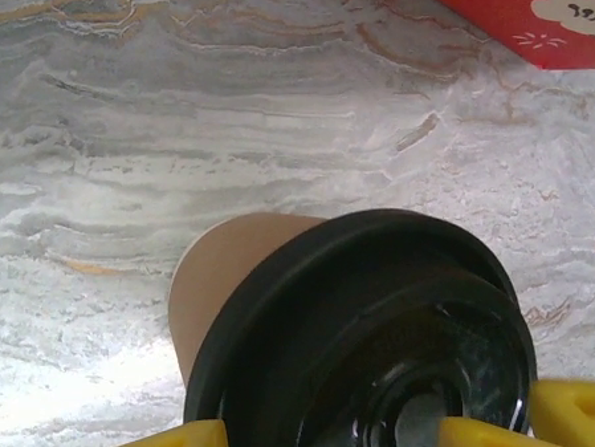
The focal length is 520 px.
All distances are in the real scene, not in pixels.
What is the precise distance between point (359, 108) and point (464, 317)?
12.3 cm

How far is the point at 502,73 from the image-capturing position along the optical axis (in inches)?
9.19

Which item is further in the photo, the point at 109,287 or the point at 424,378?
the point at 109,287

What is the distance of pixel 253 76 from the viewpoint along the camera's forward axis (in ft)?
0.610

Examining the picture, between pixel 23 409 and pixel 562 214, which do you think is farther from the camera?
pixel 562 214

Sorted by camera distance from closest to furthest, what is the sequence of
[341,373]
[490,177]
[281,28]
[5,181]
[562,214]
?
[341,373] < [5,181] < [281,28] < [490,177] < [562,214]

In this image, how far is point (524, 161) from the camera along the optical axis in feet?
0.814

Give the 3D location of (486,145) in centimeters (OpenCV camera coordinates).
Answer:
(8.7, -3.6, 23.6)

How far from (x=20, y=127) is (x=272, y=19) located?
8.9cm

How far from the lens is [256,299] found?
96 millimetres

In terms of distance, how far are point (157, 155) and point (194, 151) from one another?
0.041 ft

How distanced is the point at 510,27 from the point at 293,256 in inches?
6.35

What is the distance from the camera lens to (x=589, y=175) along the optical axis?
10.64 inches

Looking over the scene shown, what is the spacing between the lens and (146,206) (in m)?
0.177

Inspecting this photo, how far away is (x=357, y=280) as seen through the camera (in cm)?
9.6

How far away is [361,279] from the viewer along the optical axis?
9.6 centimetres

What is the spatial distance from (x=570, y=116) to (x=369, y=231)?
207 mm

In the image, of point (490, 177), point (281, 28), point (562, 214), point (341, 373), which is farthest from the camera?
point (562, 214)

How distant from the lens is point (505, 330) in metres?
0.103

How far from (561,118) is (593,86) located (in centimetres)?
2.7

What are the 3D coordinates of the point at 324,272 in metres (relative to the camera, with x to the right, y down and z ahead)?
(0.005, 0.009, 0.099)

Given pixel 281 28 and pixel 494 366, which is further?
pixel 281 28

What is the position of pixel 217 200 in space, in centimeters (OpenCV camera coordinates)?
(-2.8, -0.8, 18.8)
